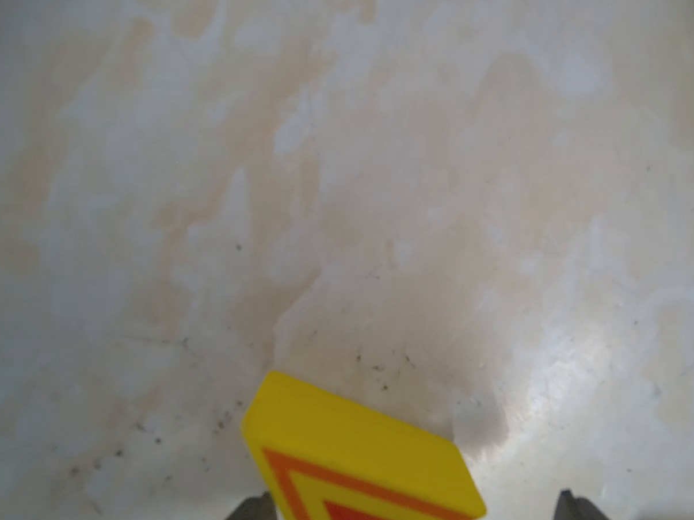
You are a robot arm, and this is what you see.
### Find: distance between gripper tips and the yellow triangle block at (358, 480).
Around 1.1 in.

